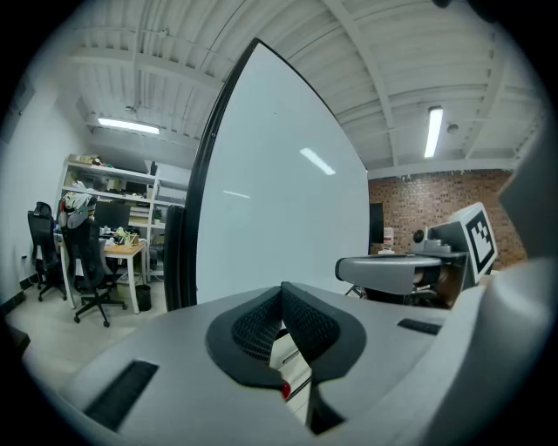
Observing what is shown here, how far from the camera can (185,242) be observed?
13.9 centimetres

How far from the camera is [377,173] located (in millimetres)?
2622

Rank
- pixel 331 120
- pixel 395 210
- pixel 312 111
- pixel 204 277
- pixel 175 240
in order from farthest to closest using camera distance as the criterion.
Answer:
pixel 395 210 > pixel 331 120 > pixel 312 111 > pixel 204 277 > pixel 175 240

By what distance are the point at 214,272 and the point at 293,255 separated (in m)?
0.181

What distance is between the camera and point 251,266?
22.0 centimetres

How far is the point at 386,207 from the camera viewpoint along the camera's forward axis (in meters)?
2.433

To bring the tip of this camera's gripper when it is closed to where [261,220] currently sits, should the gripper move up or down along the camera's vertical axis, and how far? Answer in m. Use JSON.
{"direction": "up", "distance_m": 0.052}

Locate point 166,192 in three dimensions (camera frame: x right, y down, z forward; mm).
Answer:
(-2698, -657, 2523)

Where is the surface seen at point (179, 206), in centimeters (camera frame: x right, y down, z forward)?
(-11.5, -1.5, 12.9)

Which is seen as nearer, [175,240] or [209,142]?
[175,240]

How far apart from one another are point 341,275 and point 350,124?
2542mm

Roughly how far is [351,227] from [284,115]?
22.80 inches

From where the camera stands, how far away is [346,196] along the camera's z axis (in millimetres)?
571

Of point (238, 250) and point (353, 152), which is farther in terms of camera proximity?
point (353, 152)

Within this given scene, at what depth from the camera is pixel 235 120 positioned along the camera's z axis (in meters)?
0.190

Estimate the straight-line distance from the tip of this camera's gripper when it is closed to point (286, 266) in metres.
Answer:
0.184

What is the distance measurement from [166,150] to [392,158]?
16.471ft

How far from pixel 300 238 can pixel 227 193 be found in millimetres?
203

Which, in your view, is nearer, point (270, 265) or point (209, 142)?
point (209, 142)

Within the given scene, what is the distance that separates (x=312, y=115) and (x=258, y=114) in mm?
264

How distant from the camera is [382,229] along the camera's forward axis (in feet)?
6.219

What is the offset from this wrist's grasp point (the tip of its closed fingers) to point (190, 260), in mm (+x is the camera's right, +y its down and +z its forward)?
(-120, -3, 33)

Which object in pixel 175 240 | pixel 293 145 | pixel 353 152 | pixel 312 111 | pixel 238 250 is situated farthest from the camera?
pixel 353 152

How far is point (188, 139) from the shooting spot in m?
2.310

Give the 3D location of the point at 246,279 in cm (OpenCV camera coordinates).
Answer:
(-5.8, 10.2, 21.2)

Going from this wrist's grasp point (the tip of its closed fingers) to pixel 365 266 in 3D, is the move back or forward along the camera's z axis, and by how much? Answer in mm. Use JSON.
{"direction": "back", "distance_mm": 27}

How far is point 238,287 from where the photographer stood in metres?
0.201
